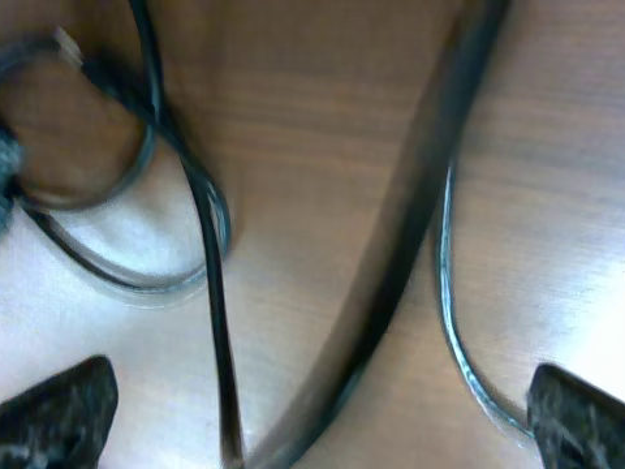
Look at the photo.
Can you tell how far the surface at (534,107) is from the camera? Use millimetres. 126 millimetres
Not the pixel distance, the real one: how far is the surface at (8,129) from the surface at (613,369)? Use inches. 11.8 inches
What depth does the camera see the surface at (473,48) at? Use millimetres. 126 millimetres
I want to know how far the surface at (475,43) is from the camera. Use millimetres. 125 millimetres
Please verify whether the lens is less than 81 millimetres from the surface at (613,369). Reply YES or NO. NO
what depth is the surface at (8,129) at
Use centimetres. 22.5 centimetres
